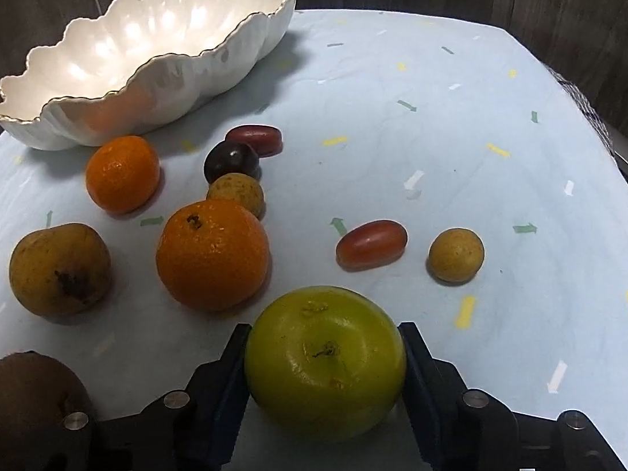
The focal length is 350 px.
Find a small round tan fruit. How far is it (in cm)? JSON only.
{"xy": [457, 251], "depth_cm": 13.0}
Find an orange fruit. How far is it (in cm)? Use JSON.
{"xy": [212, 251], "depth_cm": 12.1}
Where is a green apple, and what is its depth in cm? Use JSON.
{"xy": [324, 352], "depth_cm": 8.6}
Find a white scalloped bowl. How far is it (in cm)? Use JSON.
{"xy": [170, 28], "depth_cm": 31.6}
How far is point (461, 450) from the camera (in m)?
0.063
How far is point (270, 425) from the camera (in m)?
0.111
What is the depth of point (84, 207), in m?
0.186
